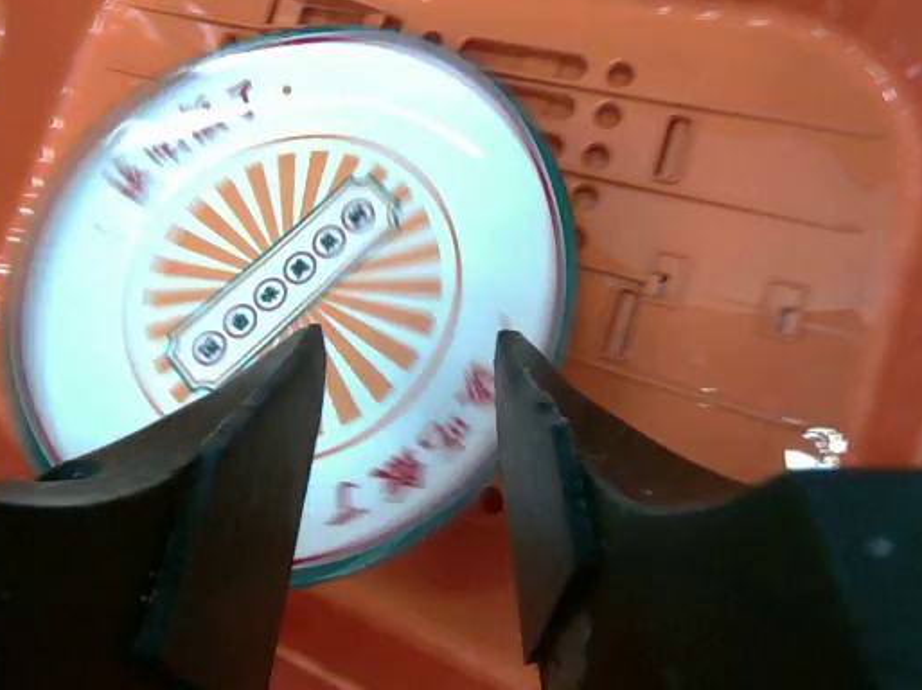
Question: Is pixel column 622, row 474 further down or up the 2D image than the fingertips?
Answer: In the 2D image, pixel column 622, row 474 appears further down.

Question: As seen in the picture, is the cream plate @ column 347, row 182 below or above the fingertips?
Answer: The cream plate @ column 347, row 182 appears above the fingertips in the picture.

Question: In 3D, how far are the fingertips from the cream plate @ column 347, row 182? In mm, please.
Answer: Something like 75 mm.

